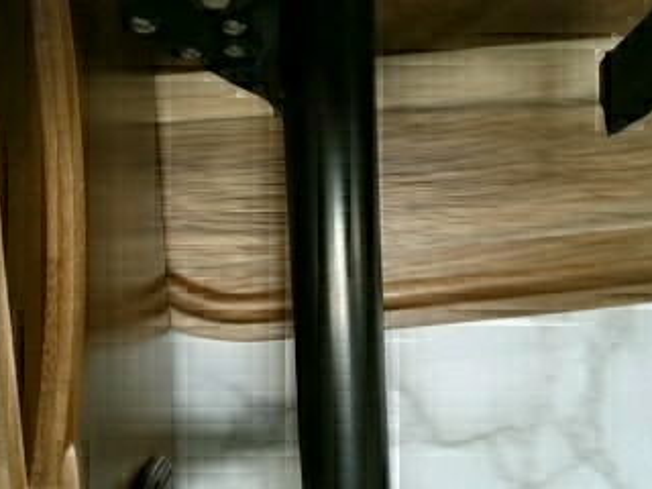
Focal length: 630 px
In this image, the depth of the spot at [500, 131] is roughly 0.207 metres.
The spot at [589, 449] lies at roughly 0.239 metres from the camera.
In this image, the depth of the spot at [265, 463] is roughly 0.230 metres.
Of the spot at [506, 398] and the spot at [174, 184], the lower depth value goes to the spot at [174, 184].
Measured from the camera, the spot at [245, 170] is 0.202 metres away.
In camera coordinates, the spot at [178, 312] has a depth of 0.206 metres.
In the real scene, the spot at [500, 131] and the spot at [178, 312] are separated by 0.121 metres, point to point.
